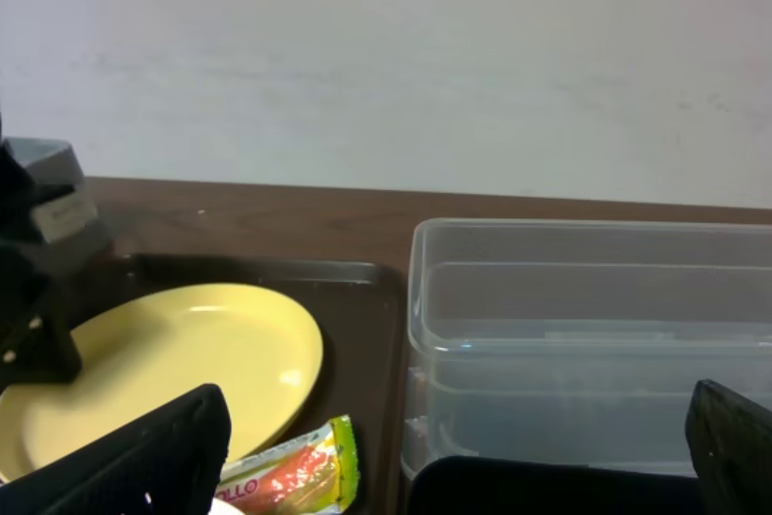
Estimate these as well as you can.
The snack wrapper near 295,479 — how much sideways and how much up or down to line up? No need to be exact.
Move 3 inches to the left and 6 inches down to align with the snack wrapper near 295,479.
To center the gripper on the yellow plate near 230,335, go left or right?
Left, that's it.
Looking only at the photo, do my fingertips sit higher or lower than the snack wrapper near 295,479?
In the photo, the fingertips appear higher than the snack wrapper near 295,479.
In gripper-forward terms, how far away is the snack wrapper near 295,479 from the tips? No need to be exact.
4 inches or so.
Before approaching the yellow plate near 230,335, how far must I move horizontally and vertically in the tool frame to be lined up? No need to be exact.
To line the gripper up with the yellow plate near 230,335 in its own frame, it should move 7 inches to the left and 5 inches down.
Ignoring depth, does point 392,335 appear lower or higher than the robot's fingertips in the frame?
Point 392,335 is higher in the frame.
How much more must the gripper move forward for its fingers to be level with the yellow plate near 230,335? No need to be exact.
9 inches ahead.
